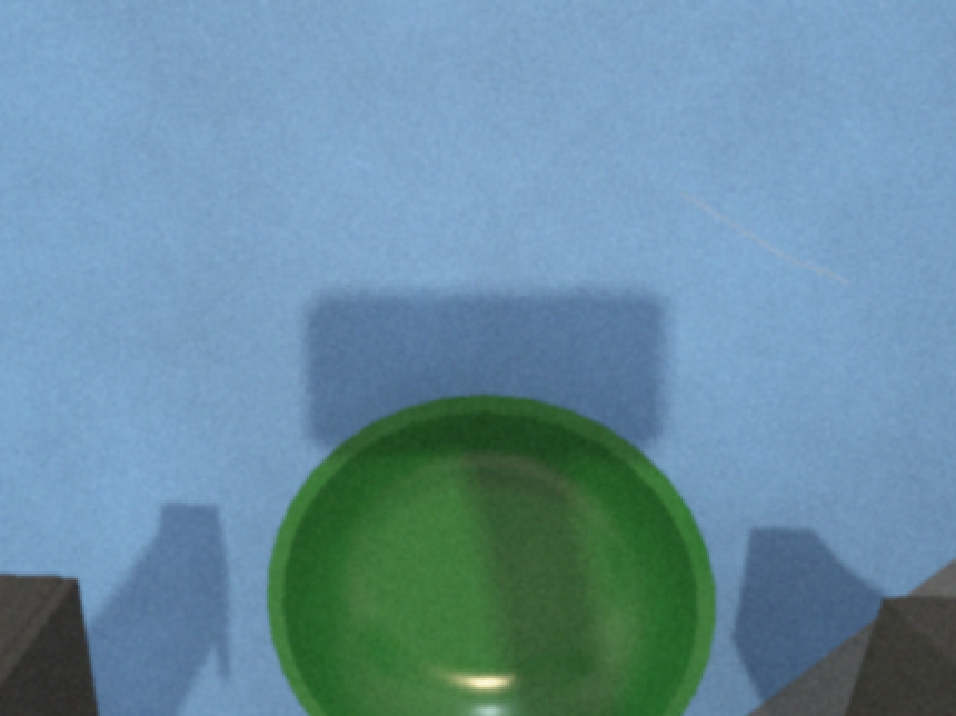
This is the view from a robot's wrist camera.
### how far to strafe and how far to raise or lower to aim at the spot at pixel (x=710, y=147)
I need it in m.
0.046m right, then 0.063m up

### For the next grasp on the spot at pixel (x=103, y=516), shift left or shift right?
Left

### I need to know whether the bowl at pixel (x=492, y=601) is less than 0.1m from the hand's fingertips. Reply YES or NO.
YES

### What's the distance to the spot at pixel (x=103, y=516) from the camera position (m)?
~0.148m

### Tool tip moves 0.04m along its heading. Still short of the spot at pixel (x=710, y=147) afterwards? Reply YES or NO.
YES

